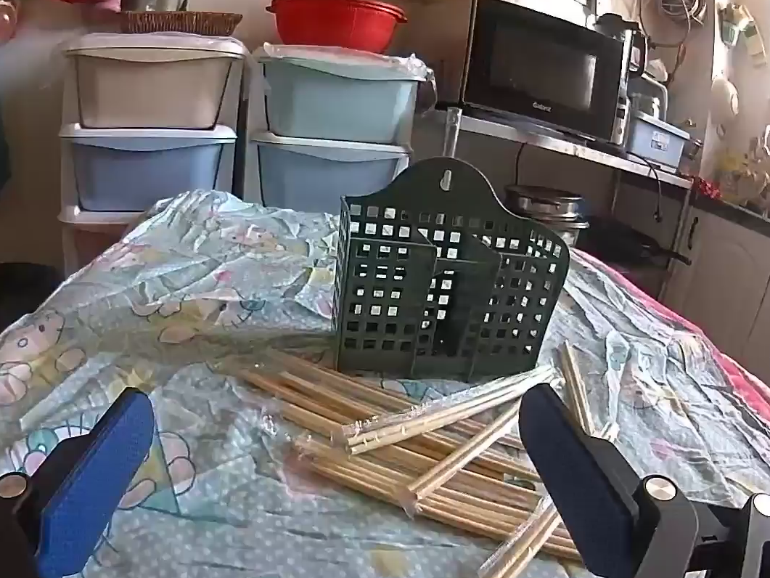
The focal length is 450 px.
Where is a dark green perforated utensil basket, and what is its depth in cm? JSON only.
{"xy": [448, 284], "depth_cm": 31.7}
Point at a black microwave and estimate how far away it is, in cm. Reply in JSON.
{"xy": [533, 64], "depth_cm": 82.5}
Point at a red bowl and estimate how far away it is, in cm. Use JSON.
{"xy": [307, 18], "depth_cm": 78.0}
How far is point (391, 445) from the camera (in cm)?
25.0
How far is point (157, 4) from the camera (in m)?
0.847
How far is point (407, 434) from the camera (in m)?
0.250
